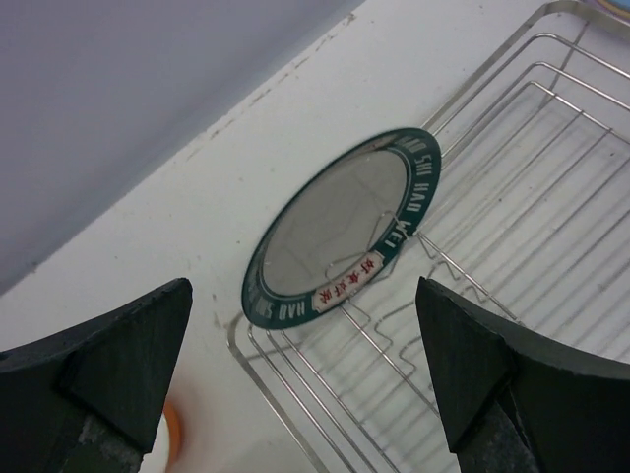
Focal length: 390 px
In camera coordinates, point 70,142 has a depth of 45.8 centimetres.
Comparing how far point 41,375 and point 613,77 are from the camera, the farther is point 613,77.
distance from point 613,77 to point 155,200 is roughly 54.8 centimetres
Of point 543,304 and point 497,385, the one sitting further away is point 543,304.
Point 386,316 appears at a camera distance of 39.3 centimetres.
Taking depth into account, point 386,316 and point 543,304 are 14.8 centimetres apart.
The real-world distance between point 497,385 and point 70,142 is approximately 52.8 centimetres.
